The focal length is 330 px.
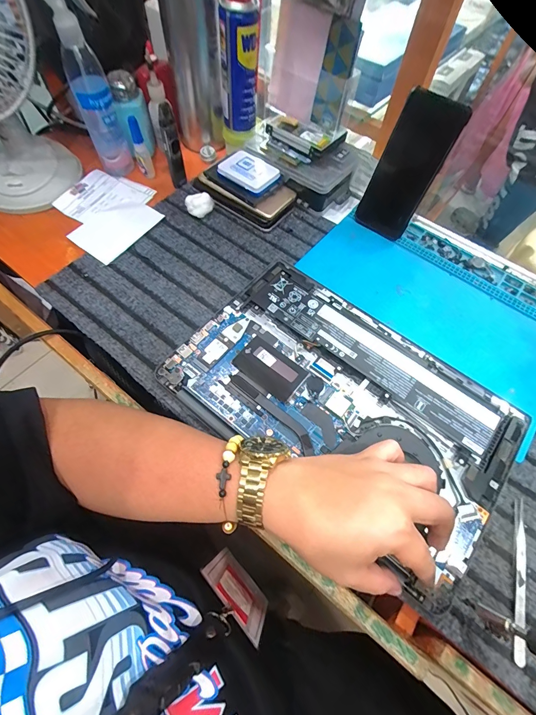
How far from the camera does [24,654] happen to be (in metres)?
0.179

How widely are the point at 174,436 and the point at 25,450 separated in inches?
4.91

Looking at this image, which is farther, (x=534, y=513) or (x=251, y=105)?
(x=251, y=105)

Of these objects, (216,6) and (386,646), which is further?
(216,6)

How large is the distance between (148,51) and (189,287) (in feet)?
1.208

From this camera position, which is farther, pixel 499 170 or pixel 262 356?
pixel 499 170

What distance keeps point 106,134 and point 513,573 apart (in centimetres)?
72.4

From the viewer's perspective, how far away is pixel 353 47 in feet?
1.337

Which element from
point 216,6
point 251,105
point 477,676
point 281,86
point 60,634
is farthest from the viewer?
point 281,86

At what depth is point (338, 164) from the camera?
0.477 metres

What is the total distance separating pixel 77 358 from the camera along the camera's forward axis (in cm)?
39.1

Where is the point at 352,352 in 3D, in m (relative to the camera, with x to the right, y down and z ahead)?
(0.098, -0.005, 0.381)

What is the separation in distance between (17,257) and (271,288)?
1.240ft

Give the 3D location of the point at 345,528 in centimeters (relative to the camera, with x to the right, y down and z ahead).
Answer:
(5.5, 12.3, 22.9)

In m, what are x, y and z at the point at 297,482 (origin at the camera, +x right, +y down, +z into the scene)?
(0.022, 0.098, 0.249)

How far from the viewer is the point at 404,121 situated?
0.414 m

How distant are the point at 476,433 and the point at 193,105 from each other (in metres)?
0.618

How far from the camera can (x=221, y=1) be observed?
43.3 centimetres

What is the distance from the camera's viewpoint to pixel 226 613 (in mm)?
328

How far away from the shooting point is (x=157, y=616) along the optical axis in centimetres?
27.3

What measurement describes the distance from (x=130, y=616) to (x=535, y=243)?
1.302 meters

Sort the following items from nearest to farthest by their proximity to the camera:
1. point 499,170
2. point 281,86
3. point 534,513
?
point 534,513 < point 281,86 < point 499,170

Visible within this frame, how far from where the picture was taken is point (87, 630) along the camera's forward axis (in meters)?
0.212
